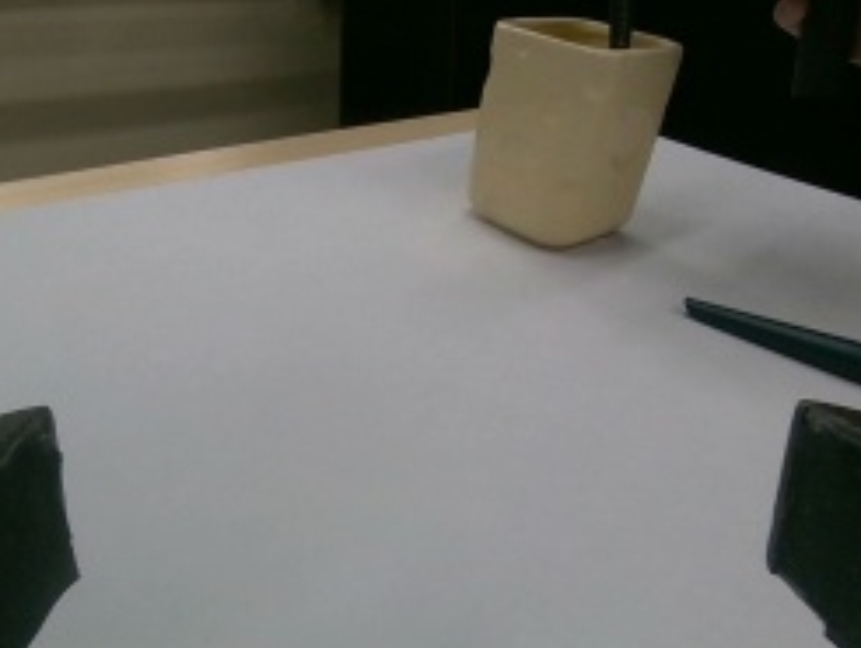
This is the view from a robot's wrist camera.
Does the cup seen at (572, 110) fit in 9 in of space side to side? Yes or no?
Yes
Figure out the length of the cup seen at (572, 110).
The longest side of the cup seen at (572, 110) is approximately 13.6 cm.
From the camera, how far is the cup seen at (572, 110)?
In camera coordinates, the cup seen at (572, 110) has a depth of 38.8 cm.
